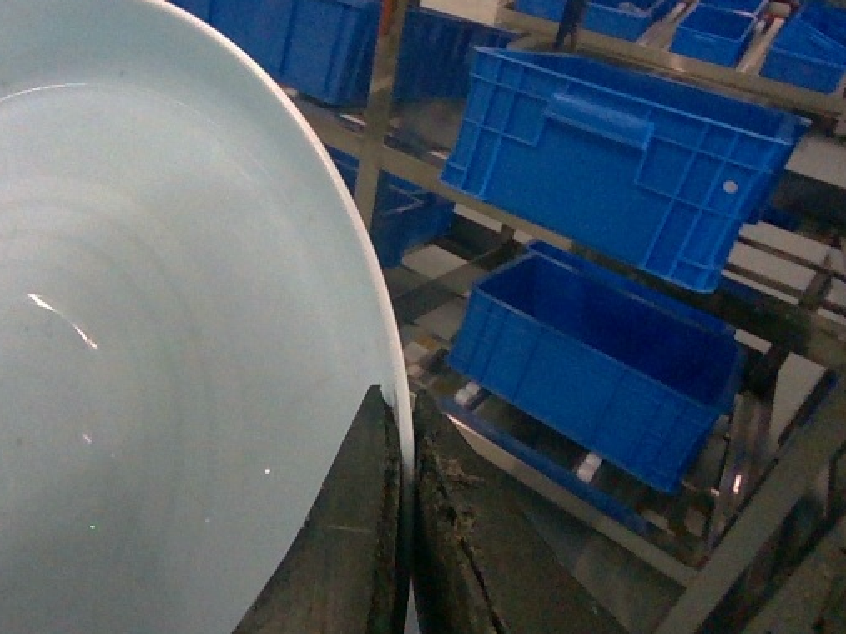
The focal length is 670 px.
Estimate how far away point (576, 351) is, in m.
1.07
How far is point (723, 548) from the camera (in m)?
0.89
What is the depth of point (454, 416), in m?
1.14
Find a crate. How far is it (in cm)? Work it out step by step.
Pixel: (648, 167)
Endpoints: (464, 120), (761, 208)
Size in pixels = √((761 − 464)² + (208 − 120)²) = 310 px
Real size ≈ 32.3 cm
Distance = focal length × real size / size in pixels = 670 × 32.3 / 310 = 69.8 cm
